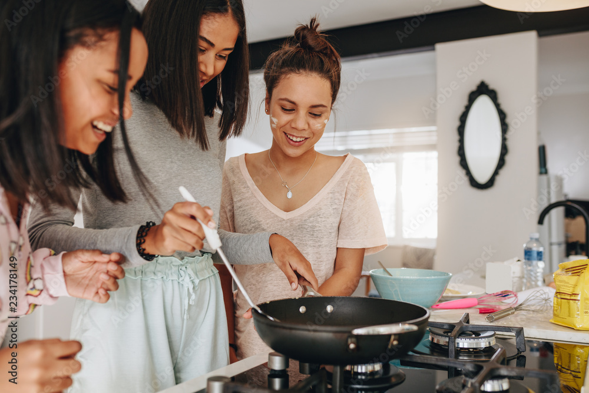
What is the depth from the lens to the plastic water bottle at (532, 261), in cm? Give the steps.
Edge pixels: (533, 232), (533, 287)
True span parallel to the image plane ≈ 23.7 cm
Span in pixels = 287 - 232 = 55 px
Focal length ≈ 440 px
Depth = focal length · true span / span in pixels = 440 · 23.7 / 55 = 189.6 cm
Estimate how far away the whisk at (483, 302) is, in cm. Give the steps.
Edge pixels: (433, 308), (515, 292)
True span parallel to the image plane ≈ 27.4 cm
Span in pixels = √((515 - 433)² + (308 - 292)²) = 84 px
Depth = focal length · true span / span in pixels = 440 · 27.4 / 84 = 143.5 cm
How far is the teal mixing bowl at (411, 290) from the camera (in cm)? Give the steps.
Edge pixels: (370, 275), (446, 288)
True span parallel to the image plane ≈ 20.2 cm
Span in pixels = √((446 - 370)² + (288 - 275)²) = 77 px
Depth = focal length · true span / span in pixels = 440 · 20.2 / 77 = 115.4 cm
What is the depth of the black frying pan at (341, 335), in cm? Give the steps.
Edge pixels: (254, 324), (428, 324)
True span parallel to the image plane ≈ 23.8 cm
Span in pixels = 428 - 254 = 174 px
Depth = focal length · true span / span in pixels = 440 · 23.8 / 174 = 60.2 cm
